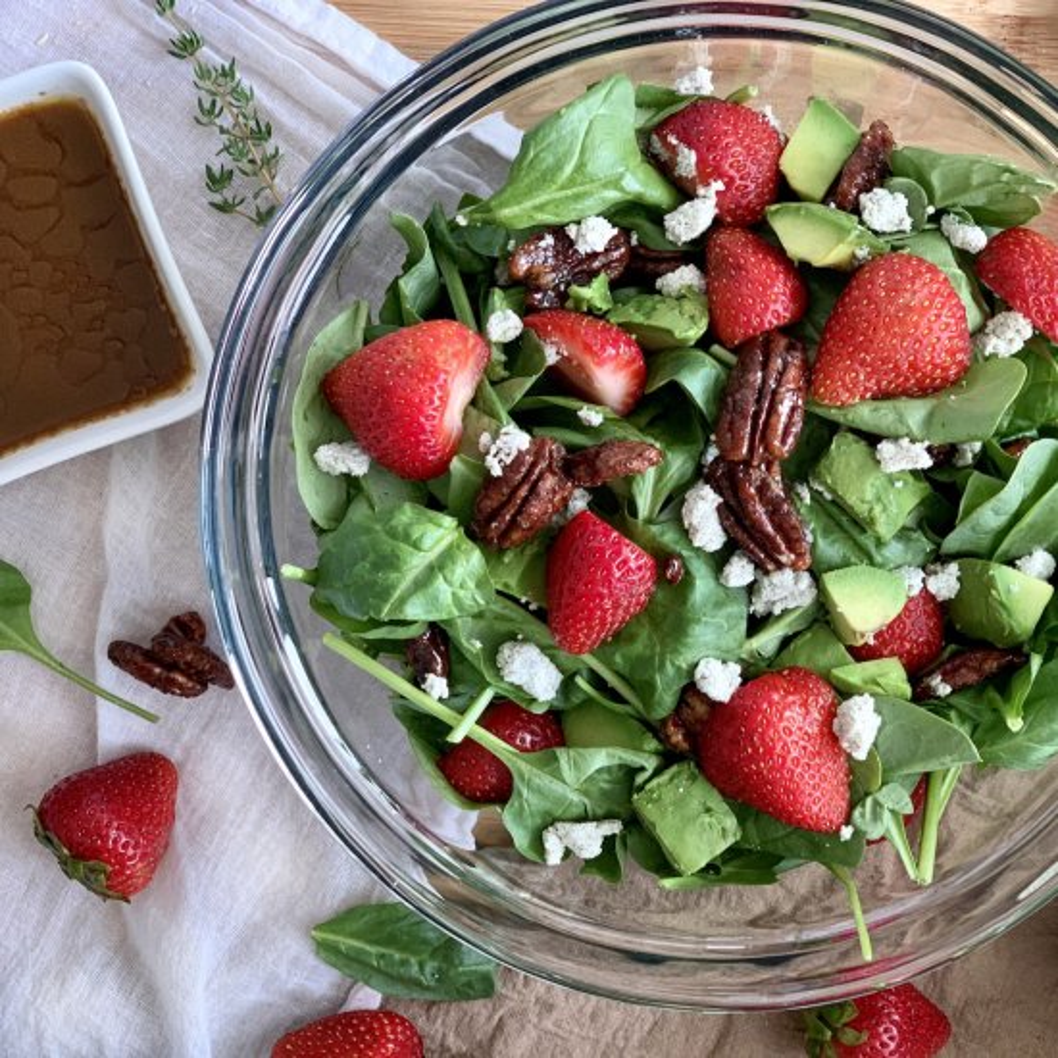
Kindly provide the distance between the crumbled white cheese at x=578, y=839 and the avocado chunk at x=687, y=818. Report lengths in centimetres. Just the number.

2.7

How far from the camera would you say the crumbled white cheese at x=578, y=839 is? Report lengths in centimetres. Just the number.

49.0

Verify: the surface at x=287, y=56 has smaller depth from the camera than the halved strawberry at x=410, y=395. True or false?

False.

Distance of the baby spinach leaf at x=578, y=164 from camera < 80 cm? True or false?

True.

